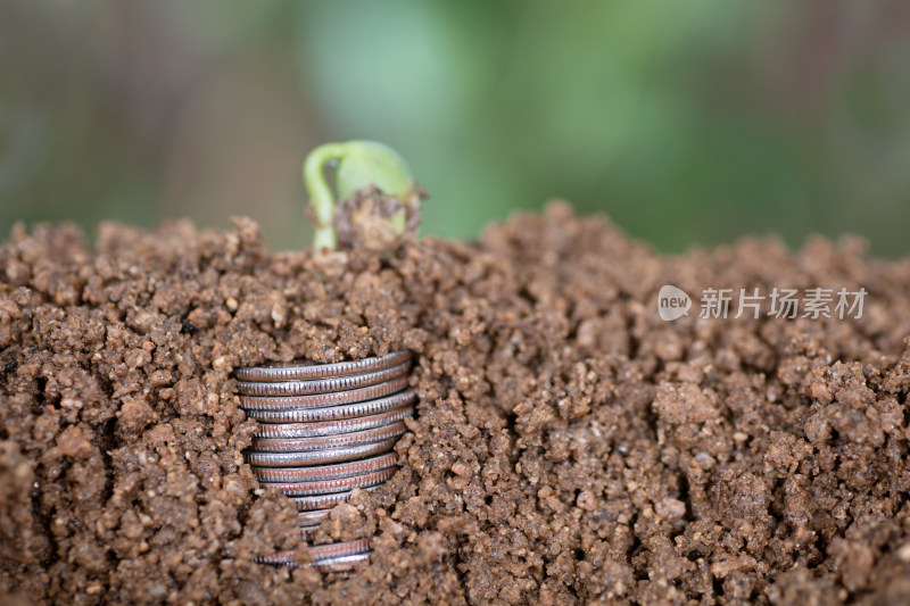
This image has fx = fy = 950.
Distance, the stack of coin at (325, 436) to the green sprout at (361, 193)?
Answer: 4.1 centimetres.
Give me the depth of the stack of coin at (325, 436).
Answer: 12.2 centimetres.
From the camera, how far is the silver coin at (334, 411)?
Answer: 12.1 centimetres.
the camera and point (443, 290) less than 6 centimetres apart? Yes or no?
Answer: No.
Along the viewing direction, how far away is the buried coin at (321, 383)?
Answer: 12.2 centimetres.
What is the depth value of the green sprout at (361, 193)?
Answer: 14.4 centimetres.
